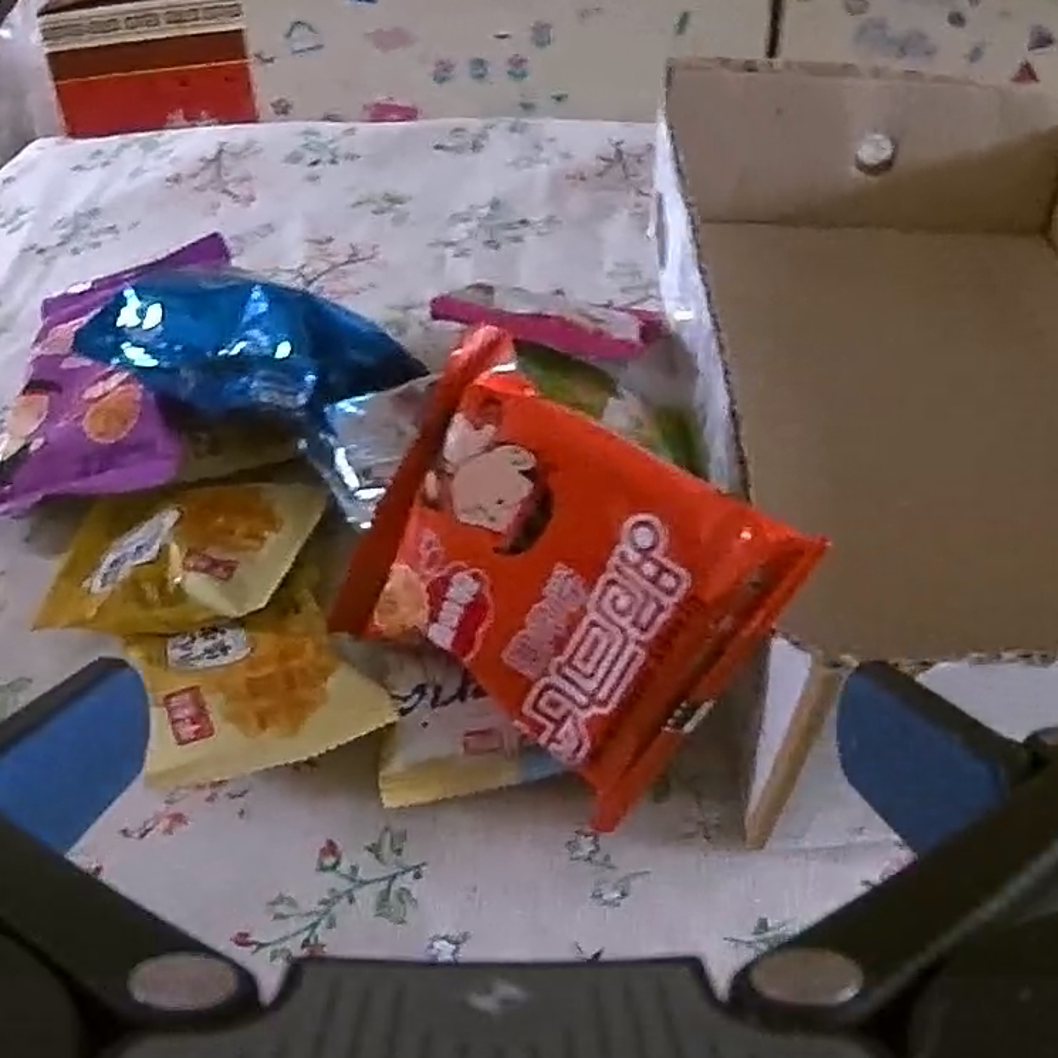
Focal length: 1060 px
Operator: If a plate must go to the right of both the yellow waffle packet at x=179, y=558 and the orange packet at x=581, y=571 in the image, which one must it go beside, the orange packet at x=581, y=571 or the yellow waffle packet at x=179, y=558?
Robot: The orange packet
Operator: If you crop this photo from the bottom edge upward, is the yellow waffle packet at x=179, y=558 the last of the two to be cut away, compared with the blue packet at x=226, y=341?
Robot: No
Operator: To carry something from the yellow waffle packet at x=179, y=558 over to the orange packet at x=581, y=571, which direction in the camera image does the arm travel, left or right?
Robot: Right
